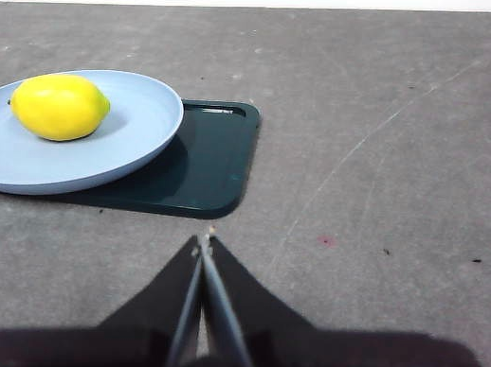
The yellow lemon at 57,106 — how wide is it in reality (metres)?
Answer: 0.05
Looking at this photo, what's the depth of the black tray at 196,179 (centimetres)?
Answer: 33
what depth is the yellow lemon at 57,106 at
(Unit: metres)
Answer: 0.34
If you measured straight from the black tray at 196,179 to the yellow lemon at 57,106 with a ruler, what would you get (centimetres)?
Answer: 13
